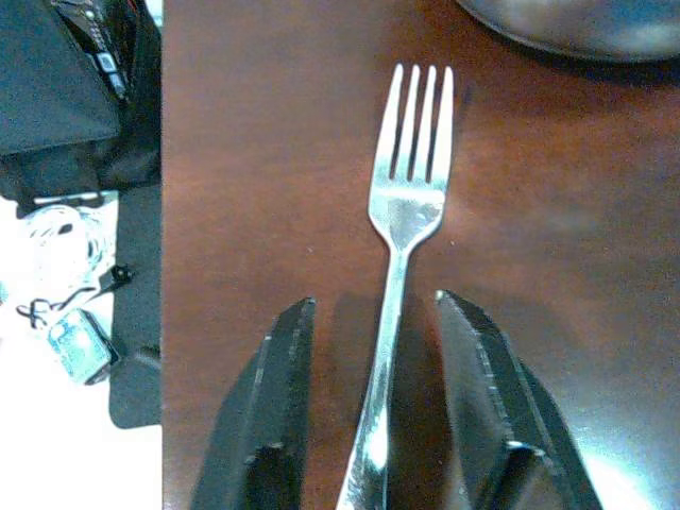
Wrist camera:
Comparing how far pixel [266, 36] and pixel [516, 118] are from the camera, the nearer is pixel [516, 118].
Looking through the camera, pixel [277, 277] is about 130 millimetres away.
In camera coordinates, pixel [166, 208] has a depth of 144 millimetres.
